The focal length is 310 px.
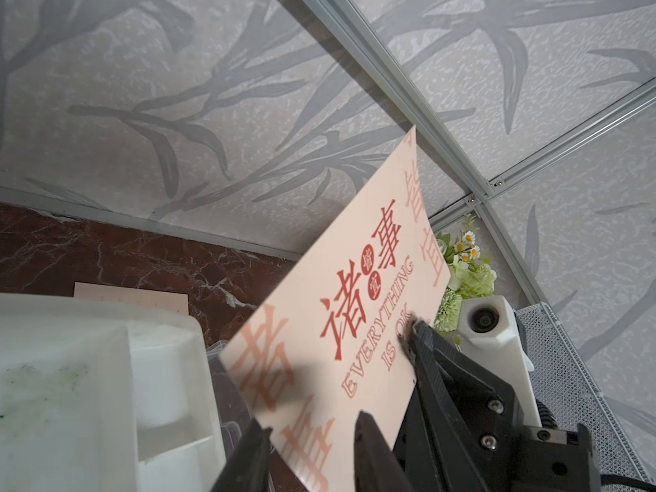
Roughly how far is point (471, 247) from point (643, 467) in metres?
0.452

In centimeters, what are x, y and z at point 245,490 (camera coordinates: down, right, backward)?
(4.9, -1.8, -6.5)

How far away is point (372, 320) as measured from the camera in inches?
5.14

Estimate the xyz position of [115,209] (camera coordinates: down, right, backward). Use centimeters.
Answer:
(-5.1, -32.4, -46.0)

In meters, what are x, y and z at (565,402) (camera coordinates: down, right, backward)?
(0.276, 0.444, -0.607)

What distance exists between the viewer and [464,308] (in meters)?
0.244

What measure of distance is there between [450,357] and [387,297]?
2.18 inches

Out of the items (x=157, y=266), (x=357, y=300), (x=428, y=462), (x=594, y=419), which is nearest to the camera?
(x=357, y=300)

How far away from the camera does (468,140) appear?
0.612 meters

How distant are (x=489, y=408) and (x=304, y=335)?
0.423 ft

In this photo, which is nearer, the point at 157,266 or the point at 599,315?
the point at 157,266

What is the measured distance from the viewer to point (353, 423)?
4.42 inches

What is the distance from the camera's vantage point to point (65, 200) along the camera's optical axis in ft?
1.353

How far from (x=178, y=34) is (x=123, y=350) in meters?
0.295

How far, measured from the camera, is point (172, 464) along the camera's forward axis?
174mm

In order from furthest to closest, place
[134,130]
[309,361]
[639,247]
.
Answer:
[639,247] > [134,130] > [309,361]

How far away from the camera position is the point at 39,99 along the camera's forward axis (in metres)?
0.308

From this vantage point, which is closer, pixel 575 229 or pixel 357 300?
pixel 357 300

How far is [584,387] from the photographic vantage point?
0.588 metres

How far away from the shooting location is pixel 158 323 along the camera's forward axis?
0.555 ft

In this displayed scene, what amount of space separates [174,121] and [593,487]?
461 mm

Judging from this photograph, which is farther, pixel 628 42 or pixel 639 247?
pixel 639 247

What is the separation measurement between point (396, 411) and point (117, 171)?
44.8cm
